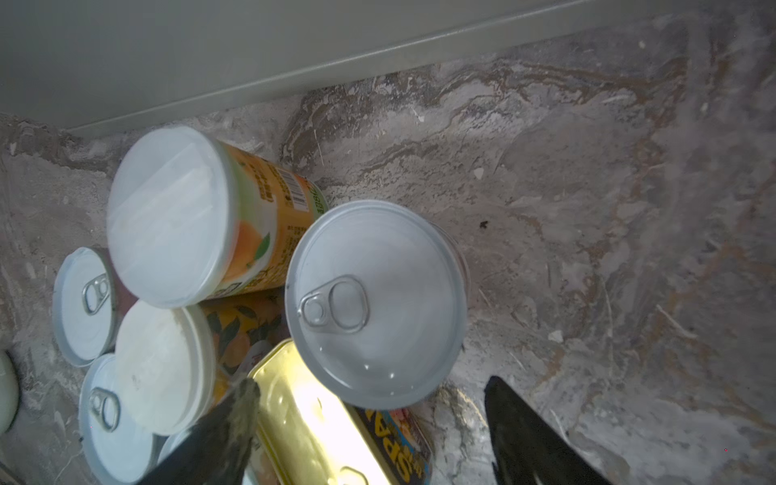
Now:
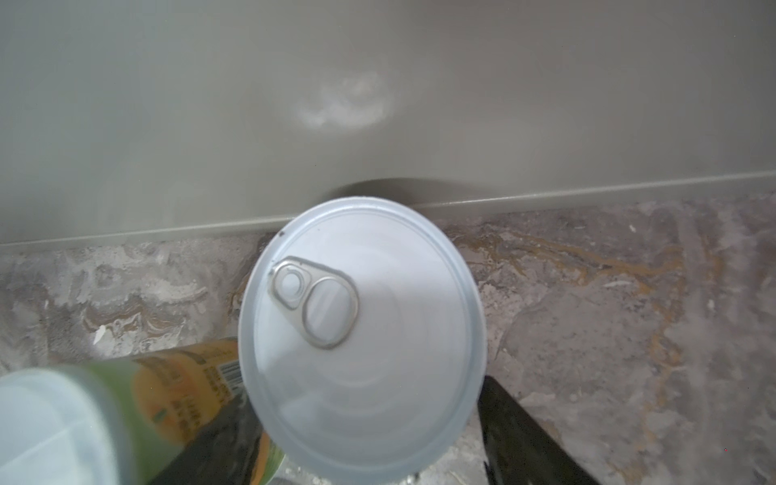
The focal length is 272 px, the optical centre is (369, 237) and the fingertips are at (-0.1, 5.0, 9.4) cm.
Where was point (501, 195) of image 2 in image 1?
[512, 14]
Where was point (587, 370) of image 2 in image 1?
[573, 175]
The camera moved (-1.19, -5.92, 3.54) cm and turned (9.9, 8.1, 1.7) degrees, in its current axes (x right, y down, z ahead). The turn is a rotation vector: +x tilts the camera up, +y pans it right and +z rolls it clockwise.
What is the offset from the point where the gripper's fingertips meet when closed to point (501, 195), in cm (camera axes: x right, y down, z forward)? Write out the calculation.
Same point in image 1: (512, 14)
Lens distortion: small, but non-square pixels can throw off triangulation
Depth ≈ 11.3 cm
Right of the camera = (x − centre x) × depth / focal length = (501 − 369) × 11.3 / 272 = 5.5 cm
Down from the camera = (y − centre y) × depth / focal length = (195 − 237) × 11.3 / 272 = -1.7 cm
From the fingertips = (right, down, depth) − fingertips = (5.5, -1.7, 11.3) − (-0.1, 5.0, 9.4) = (5.6, -6.7, 1.9) cm
Would the fingertips close on that exact spot? no
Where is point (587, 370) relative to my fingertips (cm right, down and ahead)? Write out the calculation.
Same point in image 1: (573, 175)
Lens distortion: small, but non-square pixels can throw off triangulation
Depth ≈ 11.4 cm
Right of the camera ≈ 9.3 cm
Down from the camera ≈ 5.3 cm
From the fingertips = (right, down, depth) − fingertips = (9.3, 5.3, 11.4) − (-0.1, 5.0, 9.4) = (9.4, 0.3, 2.0) cm
Would the fingertips close on that exact spot? no
